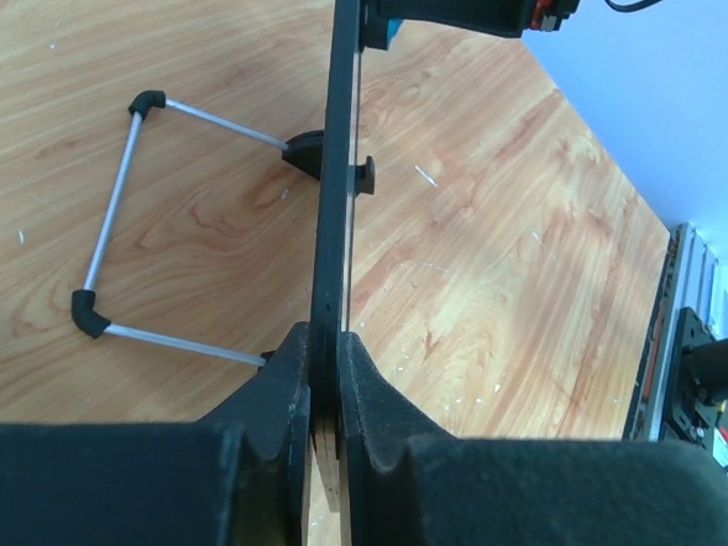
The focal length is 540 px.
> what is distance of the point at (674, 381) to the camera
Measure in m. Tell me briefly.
The point at (674, 381) has a depth from the camera of 0.582 meters.
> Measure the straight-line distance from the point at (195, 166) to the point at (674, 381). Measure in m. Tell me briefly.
From the point at (195, 166) to the point at (674, 381) it is 0.533 meters.
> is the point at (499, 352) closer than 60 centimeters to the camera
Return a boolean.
True
